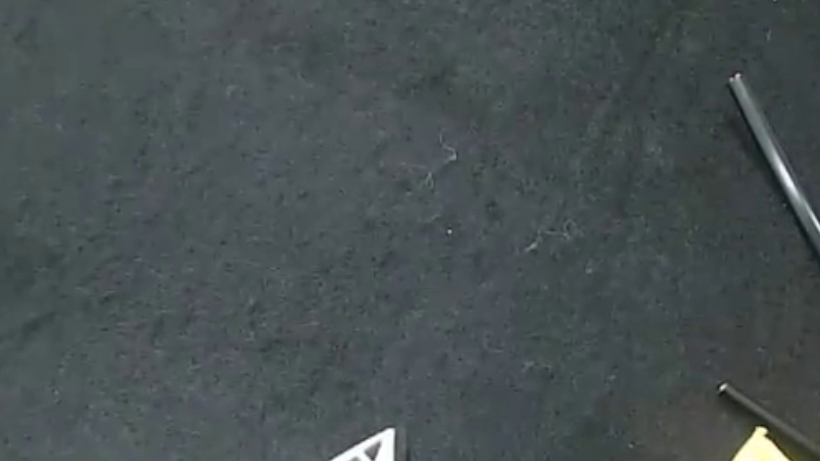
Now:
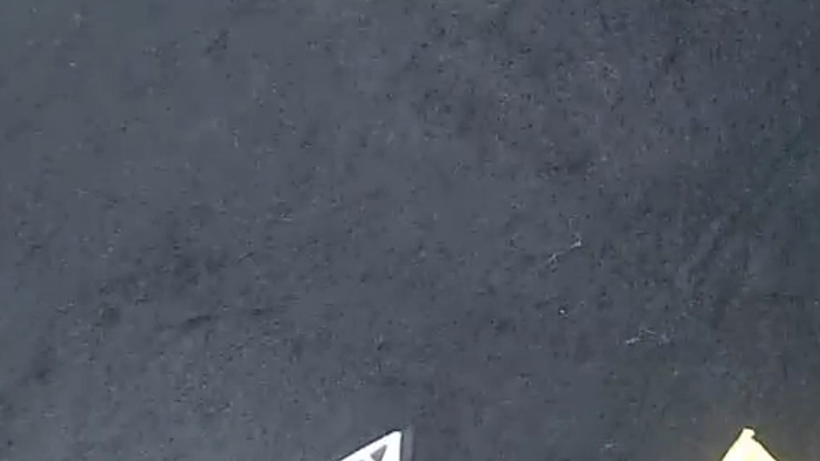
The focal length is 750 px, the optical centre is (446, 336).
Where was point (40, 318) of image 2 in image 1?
out of view
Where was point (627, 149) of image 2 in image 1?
[489, 53]
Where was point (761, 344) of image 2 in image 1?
[676, 223]
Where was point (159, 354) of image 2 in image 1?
[0, 367]
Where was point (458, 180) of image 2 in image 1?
[312, 119]
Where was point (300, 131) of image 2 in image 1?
[129, 102]
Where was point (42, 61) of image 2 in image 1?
out of view
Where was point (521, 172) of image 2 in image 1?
[379, 98]
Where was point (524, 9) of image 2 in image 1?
out of view
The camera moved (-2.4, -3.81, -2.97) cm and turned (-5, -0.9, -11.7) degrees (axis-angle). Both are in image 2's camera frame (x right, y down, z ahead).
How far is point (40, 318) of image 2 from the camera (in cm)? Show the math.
Match in image 1: out of view, so can't triangulate
Depth ≈ 22.8 cm
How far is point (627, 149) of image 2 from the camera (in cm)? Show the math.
Match in image 1: (489, 53)
Lens distortion: small
With the camera's turn undone = (489, 53) rotated by (5, 0.9, 11.7) degrees = (568, -8)
Shift in y = -8 - 149 = -157 px
Pixels from centre = -8 - 336 = -344 px
Depth = (focal length · move down - pixels from centre · move ahead) / shift = (750 · (-3.81) - (-344) · (-2.97)) / (-157) = (-2857.5 - 1021.68) / (-157) = -3879.18 / (-157) = 24.7 cm
